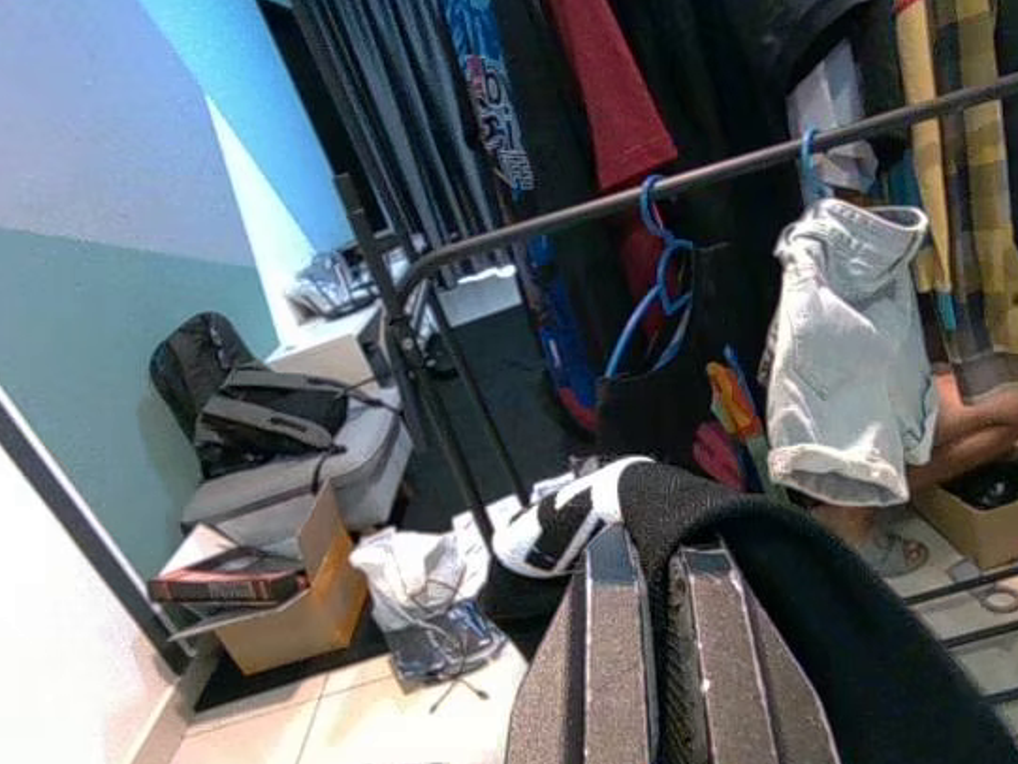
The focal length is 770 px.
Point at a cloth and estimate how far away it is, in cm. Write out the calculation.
Position in the image: (853, 397)
Edge pixels: (852, 206), (852, 505)
Size in pixels = 505 - 206 = 299 px
True size ≈ 29.5 cm
Distance = focal length * true size / size in pixels = 770 * 29.5 / 299 = 76.0 cm
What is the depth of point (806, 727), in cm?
7.0
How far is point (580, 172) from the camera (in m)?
0.820
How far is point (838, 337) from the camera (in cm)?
74.0
